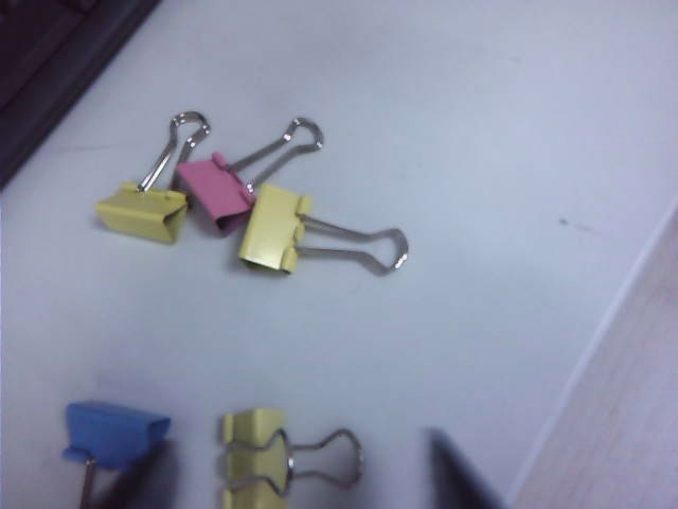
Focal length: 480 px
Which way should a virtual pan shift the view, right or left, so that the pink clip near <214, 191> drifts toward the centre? left
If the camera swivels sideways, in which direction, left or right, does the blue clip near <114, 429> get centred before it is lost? left
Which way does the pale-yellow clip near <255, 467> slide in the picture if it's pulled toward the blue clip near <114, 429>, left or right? left
